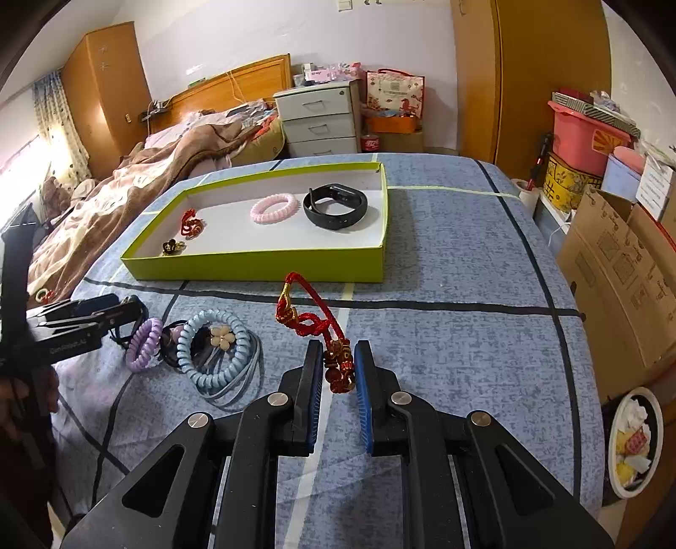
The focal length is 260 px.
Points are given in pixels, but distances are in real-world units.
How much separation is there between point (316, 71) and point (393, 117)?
560 millimetres

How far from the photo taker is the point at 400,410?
0.070 metres

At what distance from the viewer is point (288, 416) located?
71 mm

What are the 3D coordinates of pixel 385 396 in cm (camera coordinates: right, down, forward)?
(1.6, 3.7, 7.8)

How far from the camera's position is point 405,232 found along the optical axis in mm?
221

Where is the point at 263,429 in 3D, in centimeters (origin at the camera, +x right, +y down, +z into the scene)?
(-2.0, 4.0, 6.1)

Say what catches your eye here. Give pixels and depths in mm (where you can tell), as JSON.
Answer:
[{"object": "red cord bracelet", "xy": [315, 315]}, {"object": "green tray", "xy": [262, 266], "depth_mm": 188}, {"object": "blue bedspread", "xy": [465, 338], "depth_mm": 143}]

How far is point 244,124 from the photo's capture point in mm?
1195

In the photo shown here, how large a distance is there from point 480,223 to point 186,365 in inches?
10.62

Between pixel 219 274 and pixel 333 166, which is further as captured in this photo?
pixel 333 166

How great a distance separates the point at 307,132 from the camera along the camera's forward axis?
1199 mm

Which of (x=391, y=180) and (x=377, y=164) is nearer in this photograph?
(x=377, y=164)

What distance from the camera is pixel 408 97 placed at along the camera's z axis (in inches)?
46.35

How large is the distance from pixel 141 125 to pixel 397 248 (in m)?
2.599

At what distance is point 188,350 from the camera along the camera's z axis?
0.151m

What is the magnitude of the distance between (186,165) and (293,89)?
0.766m

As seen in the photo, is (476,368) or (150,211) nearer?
(476,368)

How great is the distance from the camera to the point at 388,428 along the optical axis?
67 mm
